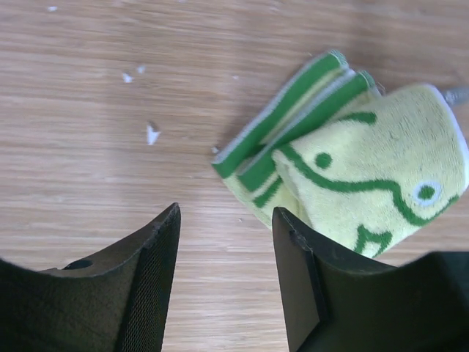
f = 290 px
What's the left-right separation from the fingertips to the towel at 374,175? 0.097 m to the right
After a 0.08 m push forward along its pointing axis, is the end effector still shy of the towel at 374,175? Reply YES or NO. NO
